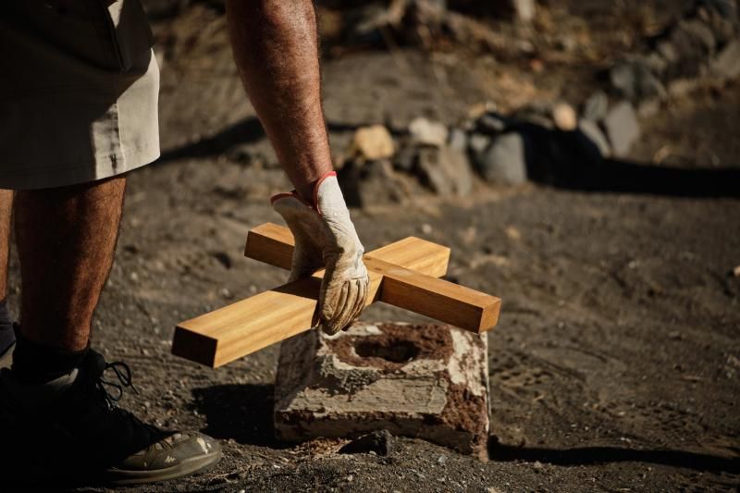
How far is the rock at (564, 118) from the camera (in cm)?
1215.6
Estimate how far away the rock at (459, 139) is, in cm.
1072.7
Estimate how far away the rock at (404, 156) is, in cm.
992.2
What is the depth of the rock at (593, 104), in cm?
1251.6
